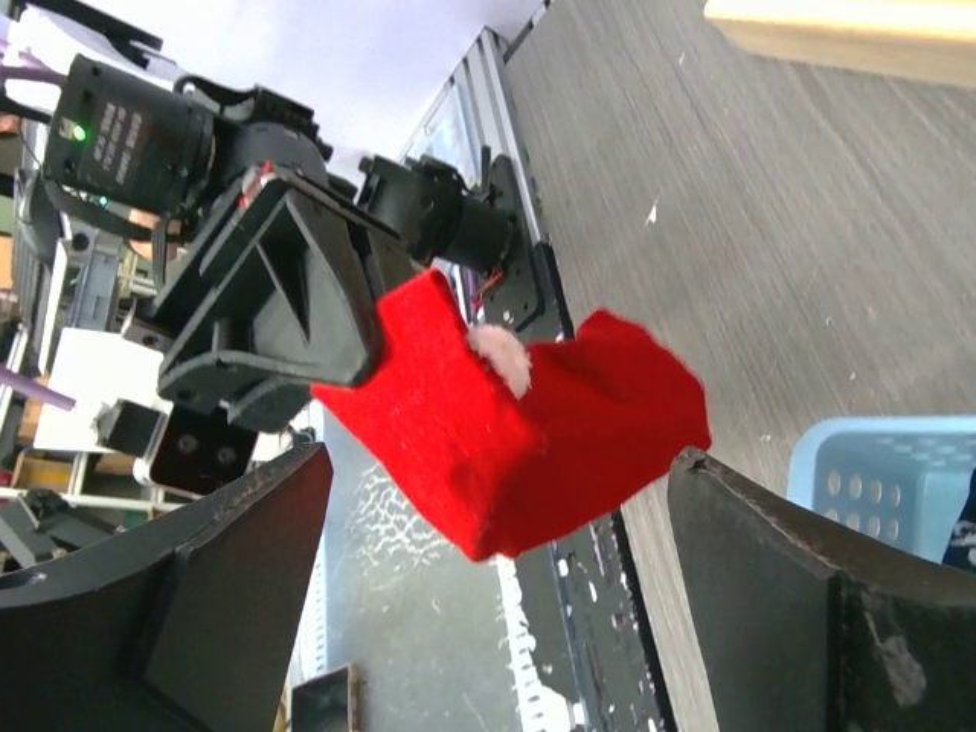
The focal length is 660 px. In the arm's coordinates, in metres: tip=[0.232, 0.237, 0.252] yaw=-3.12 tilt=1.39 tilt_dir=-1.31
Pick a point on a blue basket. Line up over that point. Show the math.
Blue basket: at (880, 468)
Spot straight below the gripper: (924, 547)
Gap right in the image: about 0.005 m, after correcting for the viewing angle (in raw pixels, the point is left of the landing spot)
Gap up in the image: about 0.029 m
Image right, in the arm's axes = (cos(yaw), sin(yaw)) = (cos(-3.12), sin(-3.12)) = (-1.000, -0.022)
Image up, in the arm's axes = (-sin(yaw), cos(yaw)) = (0.022, -1.000)
Move = gap right * image right + gap up * image up = 0.005 * (-1.000, -0.022) + 0.029 * (0.022, -1.000) = (-0.004, -0.029) m
New position = tip + move = (0.232, 0.237) + (-0.004, -0.029) = (0.228, 0.208) m
Length of the move = sqrt((-0.004)^2 + (-0.029)^2) = 0.029 m
Lined up already (within 0.02 m)? 0.029 >= 0.02, so no
